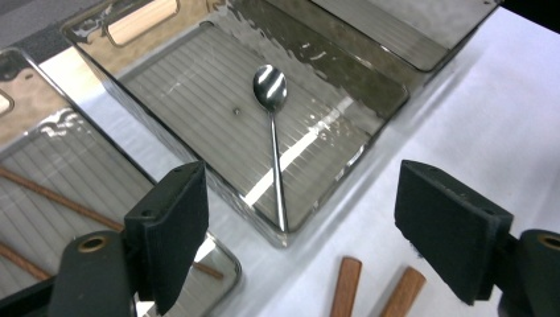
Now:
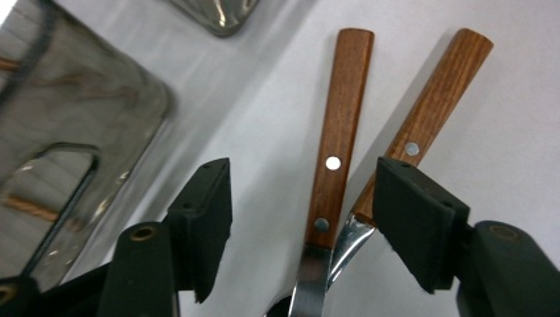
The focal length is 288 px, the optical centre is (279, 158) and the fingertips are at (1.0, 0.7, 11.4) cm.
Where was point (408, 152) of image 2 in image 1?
out of view
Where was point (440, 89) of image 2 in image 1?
[398, 302]
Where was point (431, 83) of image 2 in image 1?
[392, 298]
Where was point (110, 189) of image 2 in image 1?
out of view
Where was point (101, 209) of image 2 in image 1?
out of view
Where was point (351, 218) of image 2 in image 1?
out of view
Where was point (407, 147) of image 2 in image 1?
out of view
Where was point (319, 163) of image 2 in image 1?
out of view
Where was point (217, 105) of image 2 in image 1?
[269, 288]
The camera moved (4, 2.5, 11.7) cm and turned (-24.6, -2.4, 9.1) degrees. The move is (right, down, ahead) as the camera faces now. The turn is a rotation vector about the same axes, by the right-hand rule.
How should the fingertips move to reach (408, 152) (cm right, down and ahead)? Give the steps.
In image 1: out of view, so can't triangulate
Depth ≈ 12.4 cm
Right of the camera = (x - centre x) × depth / focal length = (408 - 279) × 12.4 / 288 = 5.6 cm
Down from the camera = (y - centre y) × depth / focal length = (152 - 158) × 12.4 / 288 = -0.3 cm
From the fingertips = (right, down, depth) - fingertips = (5.6, -0.3, 12.4) - (1.0, 0.7, 11.4) = (4.6, -1.0, 1.0) cm
Would closing now pinch that exact spot? maybe
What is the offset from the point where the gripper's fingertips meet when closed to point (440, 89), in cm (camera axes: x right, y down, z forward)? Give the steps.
In image 1: (398, 302)
Lens distortion: small
Without the rotation = (398, 302) rotated by (24.6, 2.4, -9.1) degrees = (411, 150)
Shift in y = 150 - 89 = 61 px
Pixels from centre = 150 - 158 = -8 px
Depth = (focal length × move down - pixels from centre × move ahead) / shift = (288 × 2.5 - (-8) × 11.7) / 61 = (720 - (-93.6)) / 61 = 813.6 / 61 = 13.3 cm
Right of the camera = (x - centre x) × depth / focal length = (440 - 279) × 13.3 / 288 = 7.4 cm
Down from the camera = (y - centre y) × depth / focal length = (89 - 158) × 13.3 / 288 = -3.2 cm
From the fingertips = (right, down, depth) - fingertips = (7.4, -3.2, 13.3) - (1.0, 0.7, 11.4) = (6.4, -3.9, 1.9) cm
Would closing now pinch that exact spot? no
